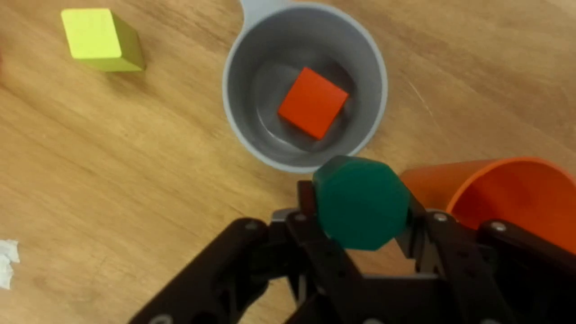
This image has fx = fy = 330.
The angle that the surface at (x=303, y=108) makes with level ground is 2 degrees.
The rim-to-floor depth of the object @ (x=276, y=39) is 5.7 centimeters.
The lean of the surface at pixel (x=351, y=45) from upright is 10 degrees.
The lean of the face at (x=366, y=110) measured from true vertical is 6 degrees.
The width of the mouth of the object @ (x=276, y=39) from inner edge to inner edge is 8.1 centimeters.
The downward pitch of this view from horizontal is 86 degrees.
